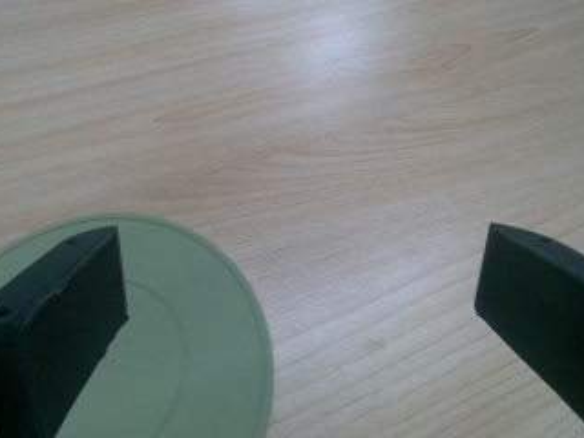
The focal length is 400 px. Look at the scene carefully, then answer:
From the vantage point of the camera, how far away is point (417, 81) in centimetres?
29.8

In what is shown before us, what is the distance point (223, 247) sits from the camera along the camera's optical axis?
0.210 meters

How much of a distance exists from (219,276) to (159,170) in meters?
0.080

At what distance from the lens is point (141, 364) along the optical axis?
0.170m

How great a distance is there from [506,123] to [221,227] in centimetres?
21.1

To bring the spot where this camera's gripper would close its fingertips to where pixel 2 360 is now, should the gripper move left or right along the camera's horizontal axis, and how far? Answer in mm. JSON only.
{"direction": "left", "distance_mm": 43}

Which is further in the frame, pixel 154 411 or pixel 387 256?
pixel 387 256

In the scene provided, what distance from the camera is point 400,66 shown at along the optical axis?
1.001 feet

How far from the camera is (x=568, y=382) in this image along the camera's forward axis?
0.255 feet

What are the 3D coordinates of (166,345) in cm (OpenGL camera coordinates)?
(-5.7, -5.8, -17.5)

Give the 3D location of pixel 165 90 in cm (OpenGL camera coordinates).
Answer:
(-8.7, 8.8, -26.5)

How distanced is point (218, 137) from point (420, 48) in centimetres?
18.3

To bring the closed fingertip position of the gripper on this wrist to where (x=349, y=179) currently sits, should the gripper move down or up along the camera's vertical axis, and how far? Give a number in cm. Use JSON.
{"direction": "up", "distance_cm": 3.1}

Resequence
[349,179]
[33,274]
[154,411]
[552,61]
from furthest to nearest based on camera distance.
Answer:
[552,61]
[349,179]
[154,411]
[33,274]

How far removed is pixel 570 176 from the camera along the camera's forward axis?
266 millimetres

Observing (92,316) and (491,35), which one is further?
(491,35)

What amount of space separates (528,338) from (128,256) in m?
0.171

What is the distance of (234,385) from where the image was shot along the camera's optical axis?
170 mm

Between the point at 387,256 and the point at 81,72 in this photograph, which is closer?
the point at 387,256

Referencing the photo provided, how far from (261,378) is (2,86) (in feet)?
0.831

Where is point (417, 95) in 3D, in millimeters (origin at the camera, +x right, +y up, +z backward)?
(88, 88, -290)

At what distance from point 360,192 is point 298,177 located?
38 mm

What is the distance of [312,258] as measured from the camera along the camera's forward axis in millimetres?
214

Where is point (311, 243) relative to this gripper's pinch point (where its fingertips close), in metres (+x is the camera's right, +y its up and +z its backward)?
(0.010, -0.006, -0.104)

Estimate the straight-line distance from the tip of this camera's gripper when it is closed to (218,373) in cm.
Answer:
9.0

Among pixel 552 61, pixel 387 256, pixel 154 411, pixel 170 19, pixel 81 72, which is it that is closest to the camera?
pixel 154 411

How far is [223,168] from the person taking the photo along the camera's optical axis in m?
0.237
